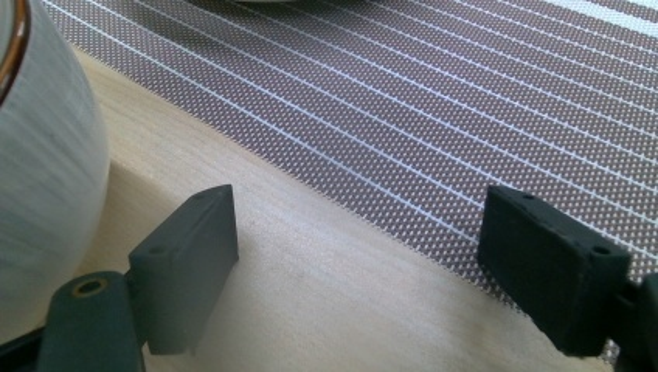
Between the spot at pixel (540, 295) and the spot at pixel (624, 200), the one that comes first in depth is the spot at pixel (540, 295).
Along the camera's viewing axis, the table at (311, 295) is 98 millimetres out.
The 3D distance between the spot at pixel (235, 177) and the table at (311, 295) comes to 48 millimetres.
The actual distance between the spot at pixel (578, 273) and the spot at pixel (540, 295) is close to 11 millimetres.
